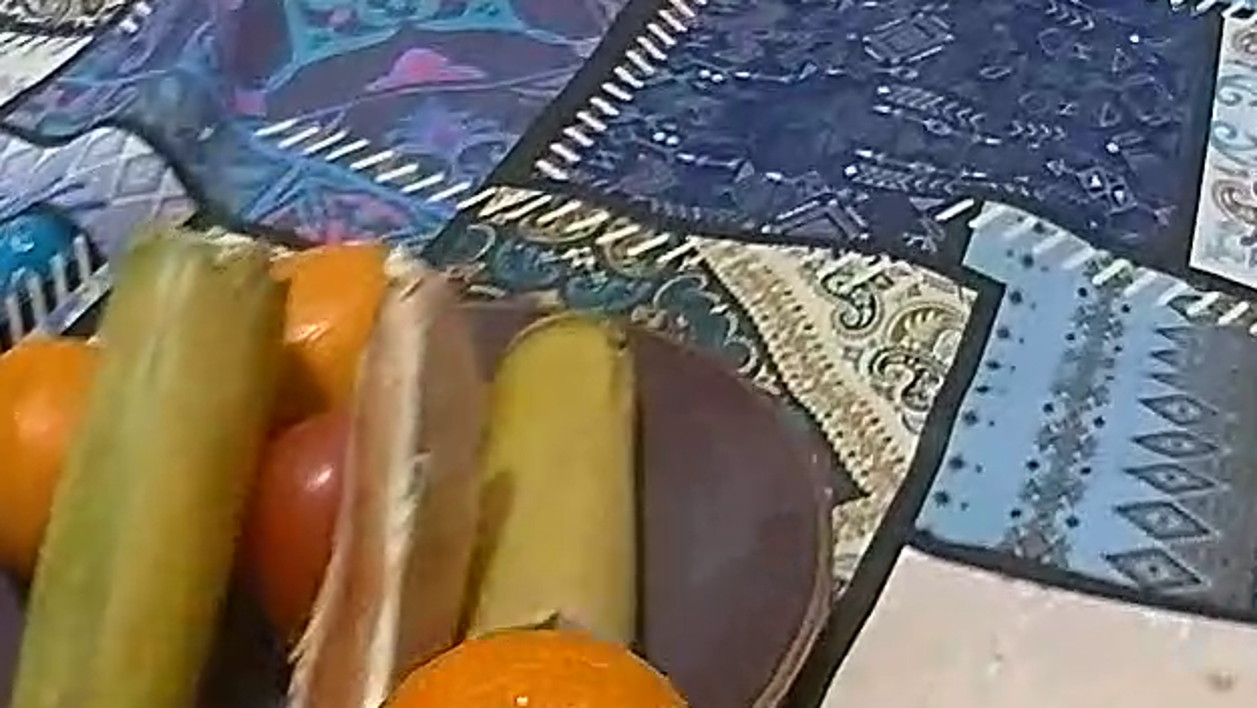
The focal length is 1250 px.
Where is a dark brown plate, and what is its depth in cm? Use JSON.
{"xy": [733, 475], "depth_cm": 26.8}
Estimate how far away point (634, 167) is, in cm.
39.1
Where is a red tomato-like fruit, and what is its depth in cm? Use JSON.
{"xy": [296, 503], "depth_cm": 23.4}
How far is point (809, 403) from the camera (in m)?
0.31
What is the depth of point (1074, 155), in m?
0.36
